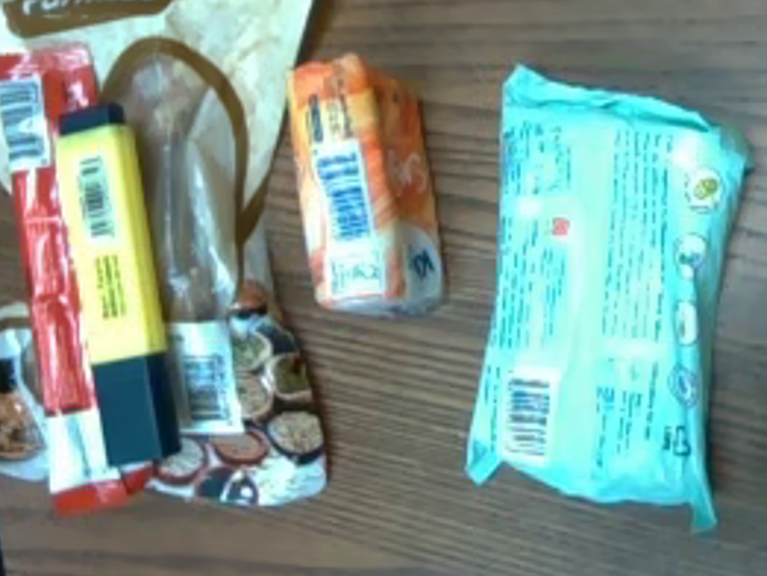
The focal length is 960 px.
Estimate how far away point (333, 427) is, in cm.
33.4
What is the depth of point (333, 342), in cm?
33.6
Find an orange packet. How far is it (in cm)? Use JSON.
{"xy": [365, 180], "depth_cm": 28.0}
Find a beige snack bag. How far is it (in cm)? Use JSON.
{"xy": [183, 7], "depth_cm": 31.7}
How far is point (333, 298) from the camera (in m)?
0.28
